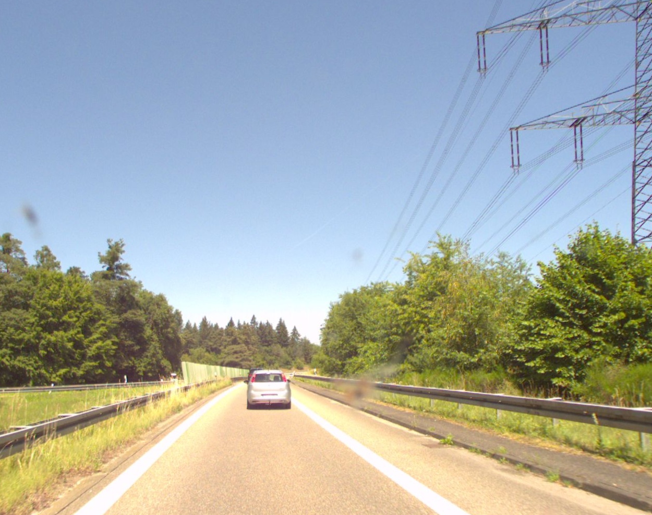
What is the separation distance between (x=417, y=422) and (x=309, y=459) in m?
4.93

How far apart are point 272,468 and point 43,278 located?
6141 centimetres

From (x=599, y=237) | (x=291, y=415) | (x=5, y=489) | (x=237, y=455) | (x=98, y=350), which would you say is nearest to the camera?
(x=5, y=489)

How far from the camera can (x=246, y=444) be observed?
951 centimetres

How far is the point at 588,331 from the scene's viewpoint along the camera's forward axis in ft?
67.7

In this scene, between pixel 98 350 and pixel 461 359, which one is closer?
pixel 461 359

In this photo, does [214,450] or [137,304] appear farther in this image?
[137,304]

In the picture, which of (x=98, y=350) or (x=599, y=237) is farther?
(x=98, y=350)

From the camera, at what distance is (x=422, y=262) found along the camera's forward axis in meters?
40.0

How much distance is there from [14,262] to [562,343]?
61.6m

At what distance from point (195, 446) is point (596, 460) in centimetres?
654

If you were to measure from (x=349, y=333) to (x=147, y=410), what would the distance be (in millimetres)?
41696

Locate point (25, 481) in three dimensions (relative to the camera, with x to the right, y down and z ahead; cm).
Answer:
(-342, 246, 495)

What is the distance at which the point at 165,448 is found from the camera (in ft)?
29.1

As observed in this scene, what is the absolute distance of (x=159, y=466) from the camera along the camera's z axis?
7269 mm

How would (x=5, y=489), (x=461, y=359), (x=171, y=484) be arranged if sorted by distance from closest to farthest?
(x=5, y=489) → (x=171, y=484) → (x=461, y=359)

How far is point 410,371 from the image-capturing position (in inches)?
1322

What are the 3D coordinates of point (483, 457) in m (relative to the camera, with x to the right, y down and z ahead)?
(2.55, 3.25, 8.44)

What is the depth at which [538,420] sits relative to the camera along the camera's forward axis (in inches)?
399

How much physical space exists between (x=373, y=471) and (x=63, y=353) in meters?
59.1

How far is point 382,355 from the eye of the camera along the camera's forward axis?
122 feet

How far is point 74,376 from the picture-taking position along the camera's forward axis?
56.7 m

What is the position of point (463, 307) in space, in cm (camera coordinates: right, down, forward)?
(675, 261, 2735)
